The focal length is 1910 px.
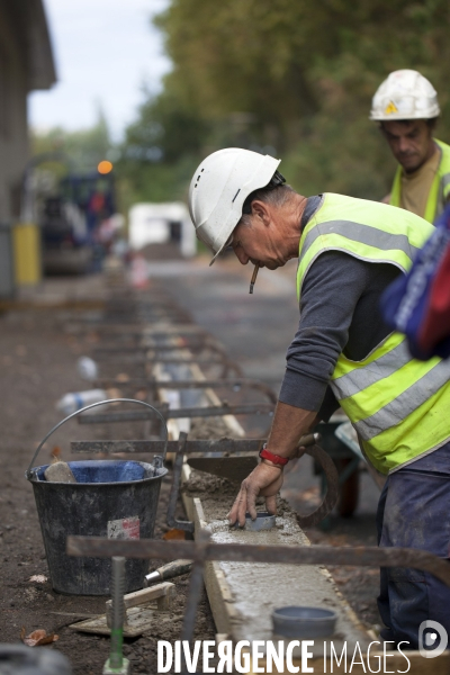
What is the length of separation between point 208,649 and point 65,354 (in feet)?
65.3

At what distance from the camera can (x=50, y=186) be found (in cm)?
6442

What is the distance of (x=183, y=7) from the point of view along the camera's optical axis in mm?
65283

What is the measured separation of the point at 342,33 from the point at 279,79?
3268 cm

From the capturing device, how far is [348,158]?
155ft

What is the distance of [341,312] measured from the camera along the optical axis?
21.9 feet

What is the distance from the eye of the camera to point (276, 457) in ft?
23.2

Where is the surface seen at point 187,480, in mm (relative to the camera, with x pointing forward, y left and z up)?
(9990, 197, -751)

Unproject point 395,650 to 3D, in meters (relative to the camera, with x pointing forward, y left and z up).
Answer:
(6.31, -0.56, -1.04)

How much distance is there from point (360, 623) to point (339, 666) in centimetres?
42

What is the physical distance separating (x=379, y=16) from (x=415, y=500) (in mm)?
39162

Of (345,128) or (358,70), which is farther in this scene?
(345,128)

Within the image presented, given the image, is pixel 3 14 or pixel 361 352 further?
pixel 3 14

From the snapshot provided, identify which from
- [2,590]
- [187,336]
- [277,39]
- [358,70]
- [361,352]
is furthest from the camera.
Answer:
[277,39]

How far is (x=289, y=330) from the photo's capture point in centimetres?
3536

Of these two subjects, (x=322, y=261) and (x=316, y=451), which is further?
(x=316, y=451)

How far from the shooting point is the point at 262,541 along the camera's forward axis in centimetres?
774

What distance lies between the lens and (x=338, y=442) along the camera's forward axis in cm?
1230

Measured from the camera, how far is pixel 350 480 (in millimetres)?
13387

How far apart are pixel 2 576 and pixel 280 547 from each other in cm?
363

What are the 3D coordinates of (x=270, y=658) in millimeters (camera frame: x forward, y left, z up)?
(5740, -137, -967)

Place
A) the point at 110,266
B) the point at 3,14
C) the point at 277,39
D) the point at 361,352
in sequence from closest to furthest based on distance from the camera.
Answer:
the point at 361,352, the point at 3,14, the point at 277,39, the point at 110,266

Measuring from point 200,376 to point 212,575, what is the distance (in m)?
10.3
